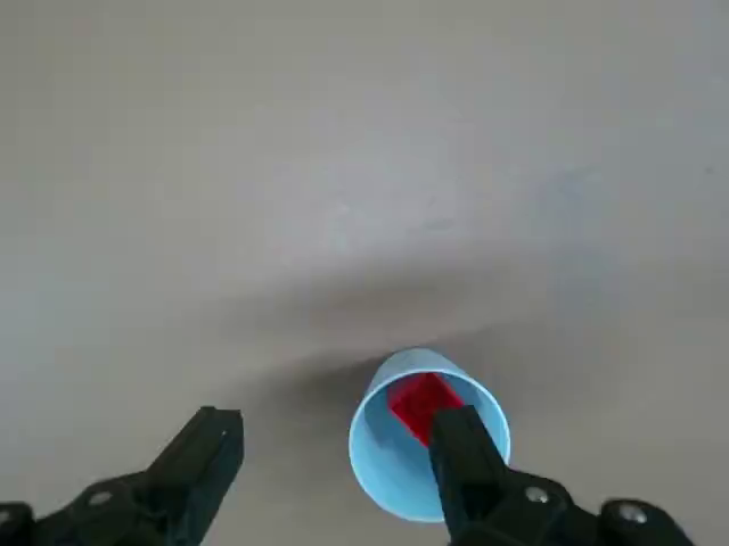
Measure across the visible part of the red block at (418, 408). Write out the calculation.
True size ≈ 3.2 cm
Opposite edges: (402, 424), (447, 382)
Size in pixels = √((447 − 402)² + (424 − 382)²) = 62 px
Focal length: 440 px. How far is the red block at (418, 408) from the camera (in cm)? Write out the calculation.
Distance from the camera = focal length × true size / size in pixels = 440 × 3.2 / 62 = 22.7 cm
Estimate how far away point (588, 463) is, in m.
0.292
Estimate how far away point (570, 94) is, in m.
0.274
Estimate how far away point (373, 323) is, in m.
0.288
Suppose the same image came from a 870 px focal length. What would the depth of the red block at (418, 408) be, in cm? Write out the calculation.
Distance from the camera = focal length × true size / size in pixels = 870 × 3.2 / 62 = 44.9 cm
